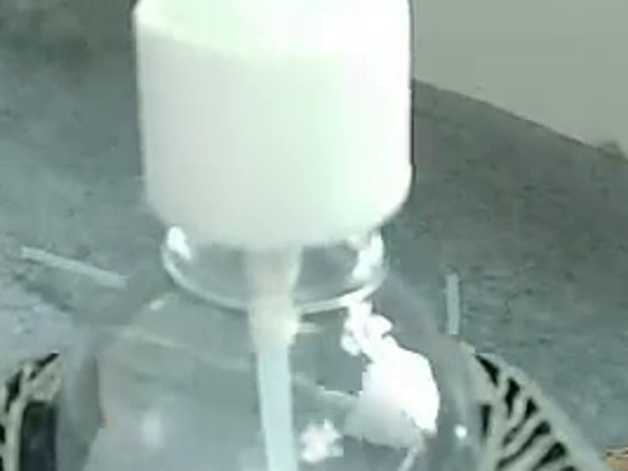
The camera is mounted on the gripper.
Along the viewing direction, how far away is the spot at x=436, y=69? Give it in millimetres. That's 479 mm.
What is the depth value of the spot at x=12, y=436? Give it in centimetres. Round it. Somewhere near 10 cm.
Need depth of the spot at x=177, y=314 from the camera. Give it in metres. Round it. About 0.09 m from the camera.
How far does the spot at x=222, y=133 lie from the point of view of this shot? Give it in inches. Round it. It's about 3 in away.
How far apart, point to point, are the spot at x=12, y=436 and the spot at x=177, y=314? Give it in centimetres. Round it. approx 2 cm
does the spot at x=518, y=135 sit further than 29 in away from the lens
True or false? False.
